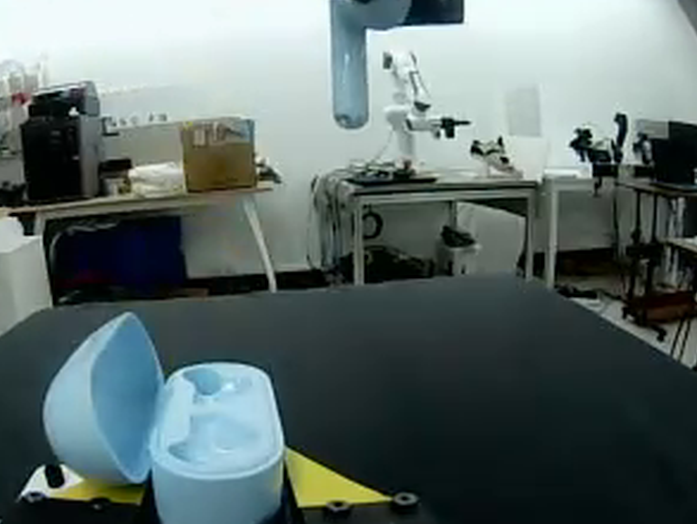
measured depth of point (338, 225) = 106.4 in.
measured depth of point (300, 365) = 17.2 in.
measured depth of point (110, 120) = 107.6 in.
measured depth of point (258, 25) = 110.7 in.
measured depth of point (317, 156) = 119.5 in.
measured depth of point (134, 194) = 94.0 in.
